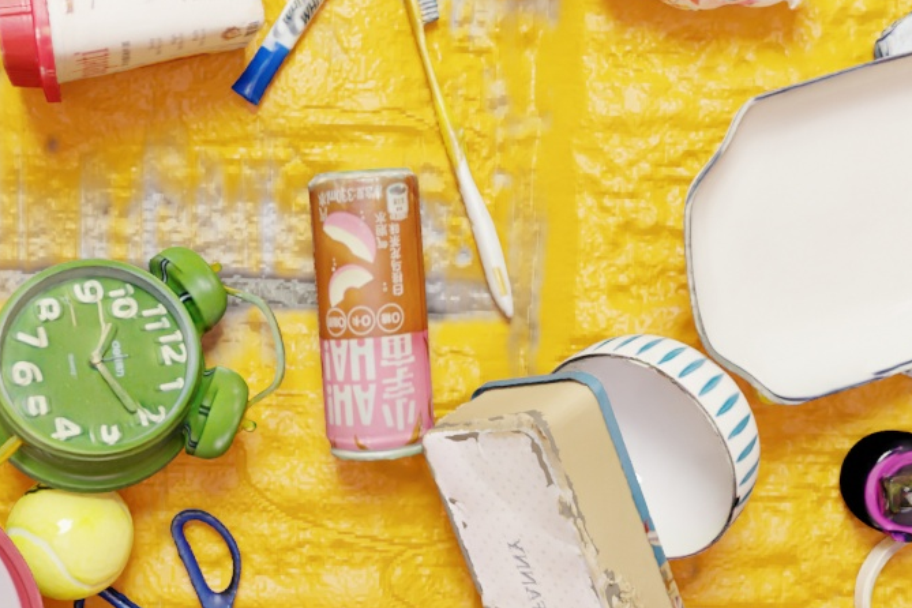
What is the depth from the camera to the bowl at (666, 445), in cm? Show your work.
Edge pixels: (601, 340), (718, 540)
True span across the view ≈ 11.9 cm
Span in pixels = √((718 − 601)² + (540 − 340)²) = 232 px
Focal length ≈ 1250 px
Distance from the camera = focal length × true span ÷ span in pixels = 1250 × 11.9 ÷ 232 = 64.1 cm
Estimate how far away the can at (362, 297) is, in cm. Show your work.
Edge pixels: (362, 171), (382, 460)
True span across the view ≈ 15.1 cm
Span in pixels = √((382 − 362)² + (460 − 171)²) = 290 px
Distance from the camera = focal length × true span ÷ span in pixels = 1250 × 15.1 ÷ 290 = 65.1 cm
